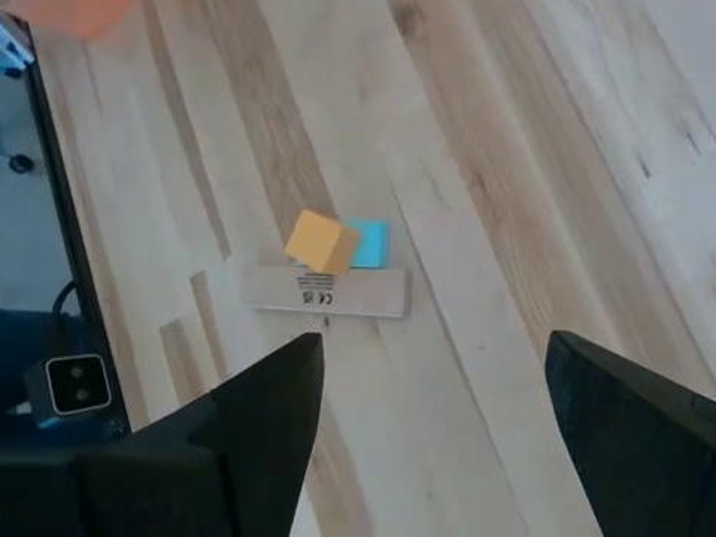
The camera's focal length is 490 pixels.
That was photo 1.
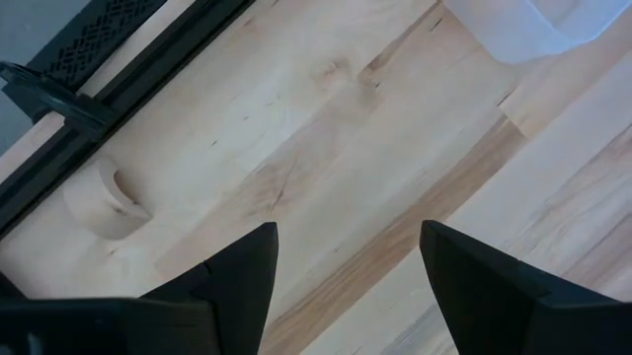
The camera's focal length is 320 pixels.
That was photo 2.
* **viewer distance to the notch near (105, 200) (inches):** 8.8
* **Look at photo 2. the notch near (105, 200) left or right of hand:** left
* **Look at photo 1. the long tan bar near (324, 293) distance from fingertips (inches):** 8.6
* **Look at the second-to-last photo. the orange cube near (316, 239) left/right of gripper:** left
